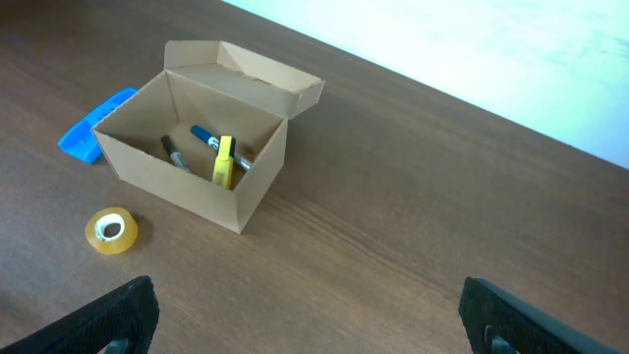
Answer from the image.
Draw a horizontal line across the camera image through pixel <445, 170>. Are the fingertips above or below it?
below
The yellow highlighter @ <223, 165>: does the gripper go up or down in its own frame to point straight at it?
down
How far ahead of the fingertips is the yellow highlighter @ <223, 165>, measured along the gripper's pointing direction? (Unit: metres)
0.341 m
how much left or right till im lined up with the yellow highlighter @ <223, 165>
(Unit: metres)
left 0.126 m
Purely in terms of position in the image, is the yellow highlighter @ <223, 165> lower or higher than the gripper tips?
higher
